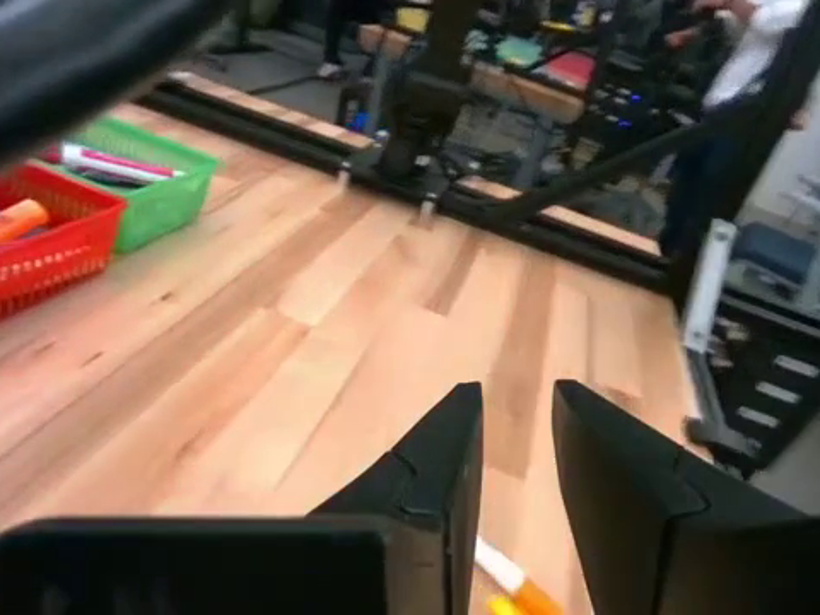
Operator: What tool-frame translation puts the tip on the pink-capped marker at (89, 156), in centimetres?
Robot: left by 29.8 centimeters; up by 2.6 centimeters; forward by 32.9 centimeters
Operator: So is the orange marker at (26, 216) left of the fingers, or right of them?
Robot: left
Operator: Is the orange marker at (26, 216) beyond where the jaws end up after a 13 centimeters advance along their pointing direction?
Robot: yes
